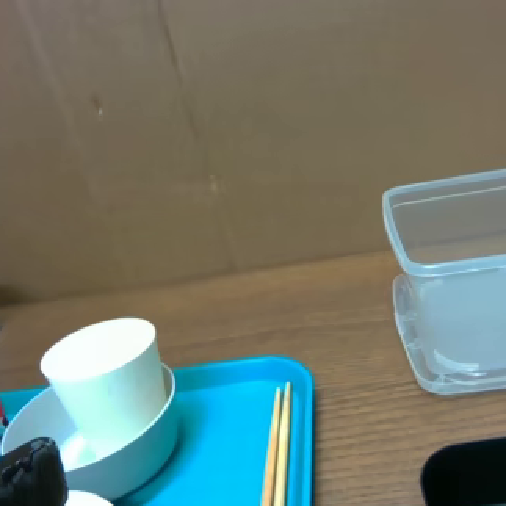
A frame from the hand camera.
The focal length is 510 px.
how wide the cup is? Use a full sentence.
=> Width-wise, the cup comes in at 6.8cm.
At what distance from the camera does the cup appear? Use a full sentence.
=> The image puts the cup at a depth of 34.1cm.
